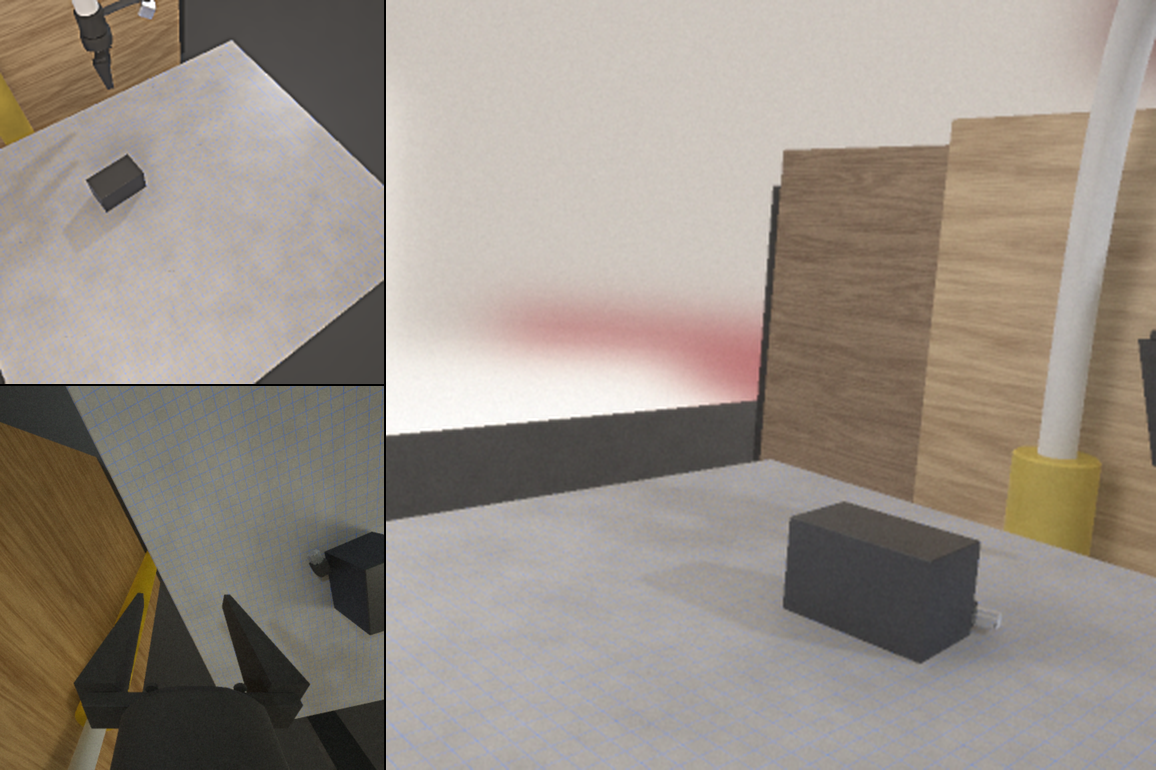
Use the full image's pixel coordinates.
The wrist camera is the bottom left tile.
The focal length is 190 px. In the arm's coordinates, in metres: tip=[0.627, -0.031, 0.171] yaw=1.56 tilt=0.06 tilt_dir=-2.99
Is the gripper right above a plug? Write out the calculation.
Plug: pixel (318, 564)
Where the gripper would land: (181, 560)
Gap right in the picture ~ 0.169 m
Gap up in the picture ~ 0.004 m
Picture right, in the arm's axes = (cos(yaw), sin(yaw)) = (cos(1.56), sin(1.56)) = (0.011, 1.000)
Picture up, in the arm's axes = (-sin(yaw), cos(yaw)) = (-1.000, 0.011)
Move = gap right * picture right + gap up * picture up = 0.169 * (0.011, 1.000) + 0.004 * (-1.000, 0.011) = (-0.002, 0.169) m
Goal = tip + move = (0.627, -0.031) + (-0.002, 0.169) = (0.625, 0.138) m
Length of the move = sqrt((-0.002)**2 + 0.169**2) = 0.169 m
Lined up (within 0.02 m)? 0.169 >= 0.02, so no
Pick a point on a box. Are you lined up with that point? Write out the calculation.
Box: pixel (378, 580)
Where the gripper would land: (181, 560)
Gap right in the picture ~ 0.199 m
Gap up in the picture ~ 0.004 m
Picture right, in the arm's axes = (cos(yaw), sin(yaw)) = (cos(1.56), sin(1.56)) = (0.011, 1.000)
Picture up, in the arm's axes = (-sin(yaw), cos(yaw)) = (-1.000, 0.011)
Move = gap right * picture right + gap up * picture up = 0.199 * (0.011, 1.000) + 0.004 * (-1.000, 0.011) = (-0.002, 0.199) m
Goal = tip + move = (0.627, -0.031) + (-0.002, 0.199) = (0.625, 0.168) m
Length of the move = sqrt((-0.002)**2 + 0.199**2) = 0.199 m
Lined up (within 0.02 m)? 0.199 >= 0.02, so no
